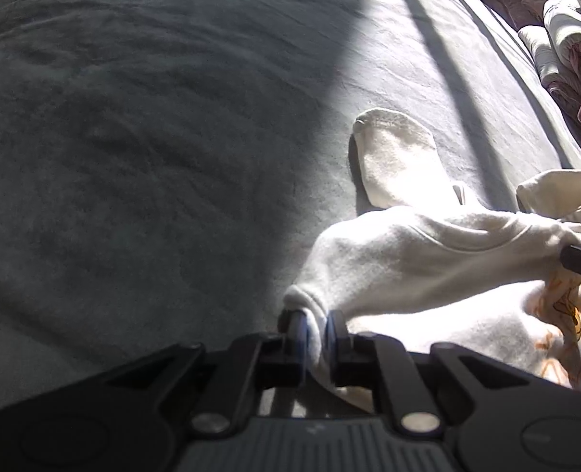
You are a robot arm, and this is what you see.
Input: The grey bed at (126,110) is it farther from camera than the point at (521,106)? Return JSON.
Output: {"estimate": false}
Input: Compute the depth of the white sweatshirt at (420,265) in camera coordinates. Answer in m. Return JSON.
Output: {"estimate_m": 0.17}
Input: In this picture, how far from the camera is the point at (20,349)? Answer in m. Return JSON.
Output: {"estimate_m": 0.10}
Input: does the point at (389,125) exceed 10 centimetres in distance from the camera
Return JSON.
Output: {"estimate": true}
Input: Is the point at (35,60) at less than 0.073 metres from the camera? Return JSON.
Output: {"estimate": false}
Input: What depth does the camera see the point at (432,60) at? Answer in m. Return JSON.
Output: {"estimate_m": 0.40}
